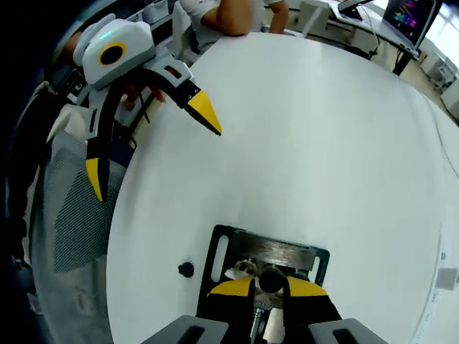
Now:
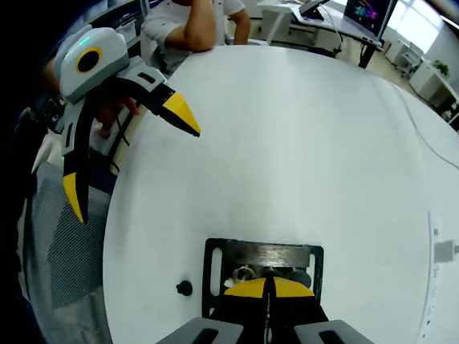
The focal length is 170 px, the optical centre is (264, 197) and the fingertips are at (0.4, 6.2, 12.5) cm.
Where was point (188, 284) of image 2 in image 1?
[190, 266]
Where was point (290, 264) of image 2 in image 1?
[293, 264]
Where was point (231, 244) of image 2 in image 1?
[238, 235]
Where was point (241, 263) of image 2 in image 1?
[245, 256]
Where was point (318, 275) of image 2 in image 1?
[319, 279]
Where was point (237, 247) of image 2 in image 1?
[243, 240]
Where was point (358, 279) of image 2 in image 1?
[355, 288]
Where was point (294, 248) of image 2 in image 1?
[300, 250]
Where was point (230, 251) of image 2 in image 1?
[235, 243]
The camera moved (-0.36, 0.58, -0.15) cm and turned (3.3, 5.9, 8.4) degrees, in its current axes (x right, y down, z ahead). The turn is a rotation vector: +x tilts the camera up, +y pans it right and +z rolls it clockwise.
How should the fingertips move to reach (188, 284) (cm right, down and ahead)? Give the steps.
Match in image 1: (190, 266)
Lens distortion: too large to triangulate
Estimated depth ≈ 16.2 cm
Right of the camera ≈ -8.7 cm
Down from the camera ≈ 10.0 cm
Offset = (right, down, depth) - fingertips = (-8.7, 10.0, 16.2) - (0.4, 6.2, 12.5) = (-9.1, 3.8, 3.7) cm
Between the fingers? no
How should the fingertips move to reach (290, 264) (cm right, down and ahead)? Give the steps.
Match in image 1: (293, 264)
Lens distortion: small
With the camera's turn undone = (293, 264) rotated by (-3.3, -5.9, -8.4) degrees = (286, 271)
Parallax in y = 271 - 264 = 7 px, too small to triangulate
Estimated depth ≈ 14.1 cm
Right of the camera ≈ 2.2 cm
Down from the camera ≈ 5.9 cm
Offset = (right, down, depth) - fingertips = (2.2, 5.9, 14.1) - (0.4, 6.2, 12.5) = (1.8, -0.3, 1.6) cm
Between the fingers? no
